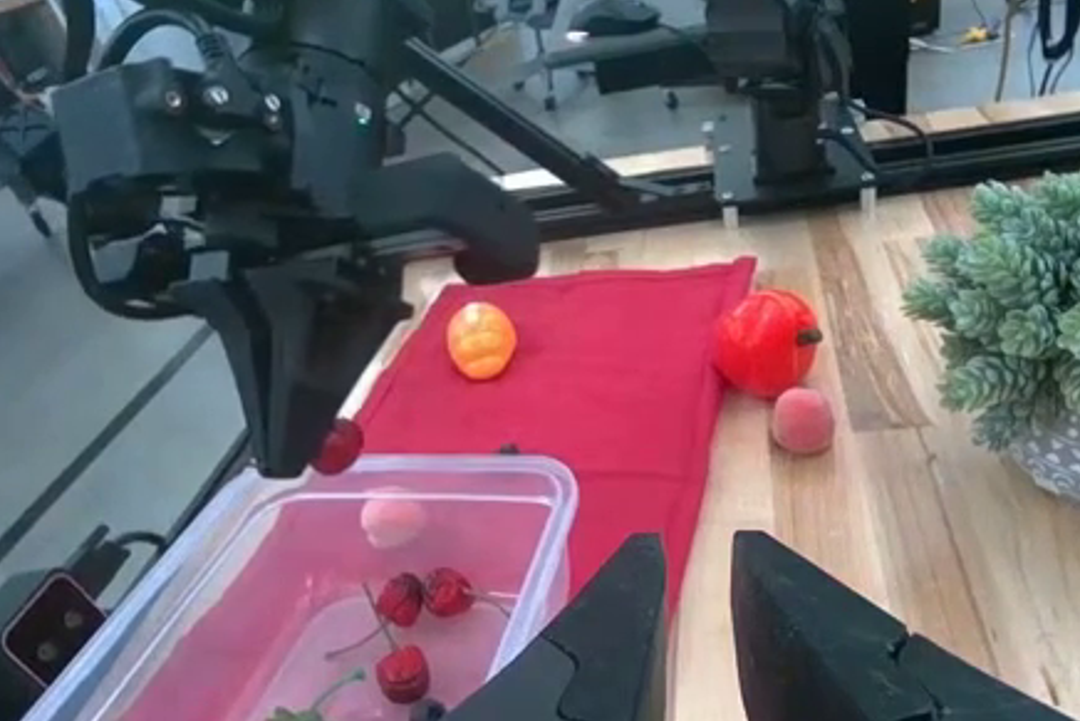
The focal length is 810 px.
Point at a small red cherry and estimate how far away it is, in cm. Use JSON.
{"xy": [338, 444], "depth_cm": 31.4}
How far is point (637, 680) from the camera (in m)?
0.066
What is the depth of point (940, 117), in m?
0.723
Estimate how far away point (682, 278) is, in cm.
58.6
